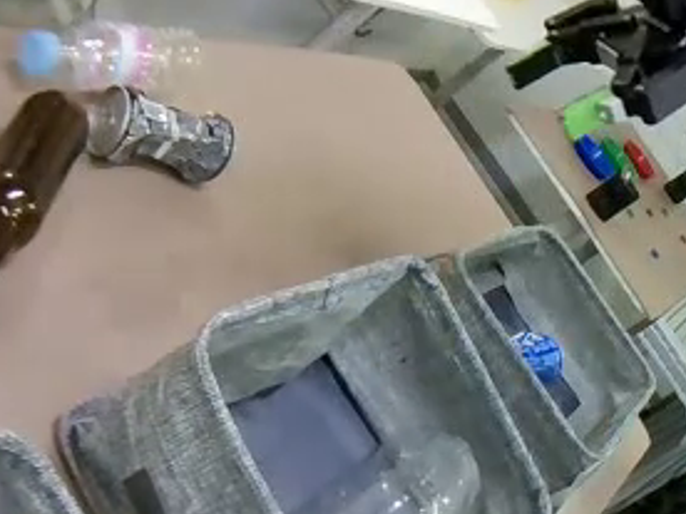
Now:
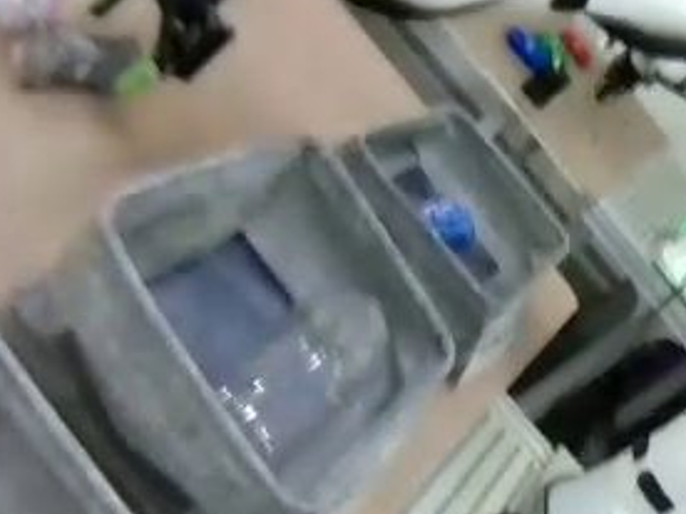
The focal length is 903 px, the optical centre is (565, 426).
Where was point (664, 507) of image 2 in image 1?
out of view
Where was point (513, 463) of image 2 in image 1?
out of view
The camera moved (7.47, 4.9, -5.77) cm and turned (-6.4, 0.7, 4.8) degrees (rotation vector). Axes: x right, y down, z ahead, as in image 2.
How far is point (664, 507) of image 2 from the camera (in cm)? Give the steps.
Same point in image 1: out of view, so can't triangulate
Estimated depth: about 102.7 cm
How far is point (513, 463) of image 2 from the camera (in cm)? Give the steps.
Same point in image 1: out of view, so can't triangulate
Estimated depth: about 112.1 cm
